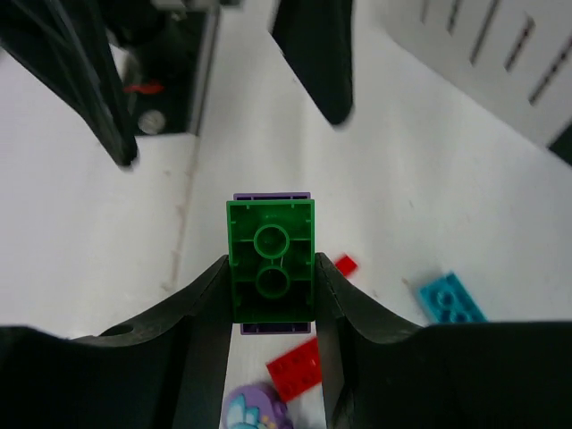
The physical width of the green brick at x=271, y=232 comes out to 3.2 centimeters.
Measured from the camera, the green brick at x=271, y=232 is 13.7 centimeters away.
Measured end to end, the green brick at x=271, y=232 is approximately 4.7 centimeters.
